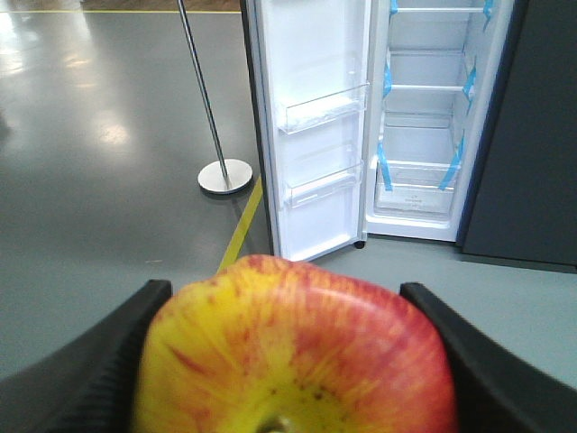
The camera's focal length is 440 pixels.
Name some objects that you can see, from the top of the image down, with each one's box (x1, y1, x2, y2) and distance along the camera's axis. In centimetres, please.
- open white refrigerator: [243, 0, 515, 260]; 138.9 cm
- metal stand: [178, 0, 252, 194]; 219.0 cm
- dark grey cabinet: [460, 0, 577, 265]; 148.4 cm

